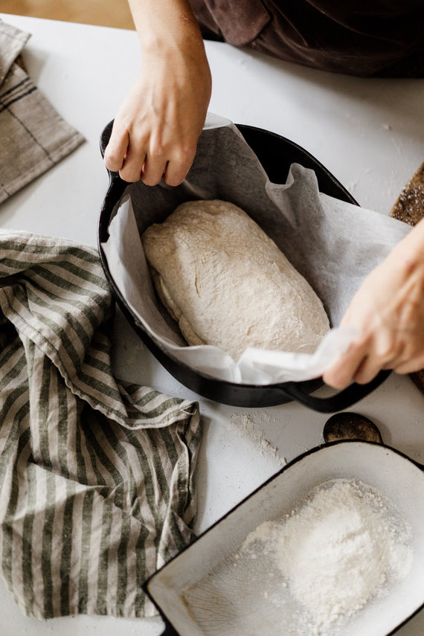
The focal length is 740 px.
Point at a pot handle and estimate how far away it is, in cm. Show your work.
Location: (337, 398)
Opposite edges: (292, 399), (389, 375)
Size in the image = sqrt((389 - 292)**2 + (399 - 375)**2) = 100 px
Actual size ~ 8.8 cm
Depth = focal length * actual size / size in the image = 740 * 8.8 / 100 = 65.1 cm
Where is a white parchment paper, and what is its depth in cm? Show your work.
Location: (285, 219)
Opposite edges: (108, 227), (372, 268)
Size in the image = sqrt((372 - 108)**2 + (268 - 227)**2) = 267 px
Actual size ~ 29.3 cm
Depth = focal length * actual size / size in the image = 740 * 29.3 / 267 = 81.2 cm
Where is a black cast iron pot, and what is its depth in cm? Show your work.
Location: (209, 385)
Opposite edges: (238, 124), (262, 405)
Size in the image = sqrt((262 - 238)**2 + (405 - 124)**2) = 282 px
Actual size ~ 28.3 cm
Depth = focal length * actual size / size in the image = 740 * 28.3 / 282 = 74.3 cm
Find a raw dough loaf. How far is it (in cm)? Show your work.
Location: (230, 282)
Opposite edges: (152, 225), (315, 346)
Size in the image = sqrt((315 - 152)**2 + (346 - 225)**2) = 203 px
Actual size ~ 22.2 cm
Depth = focal length * actual size / size in the image = 740 * 22.2 / 203 = 80.9 cm
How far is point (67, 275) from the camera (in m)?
0.82
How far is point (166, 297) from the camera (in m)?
0.83
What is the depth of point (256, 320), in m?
0.78
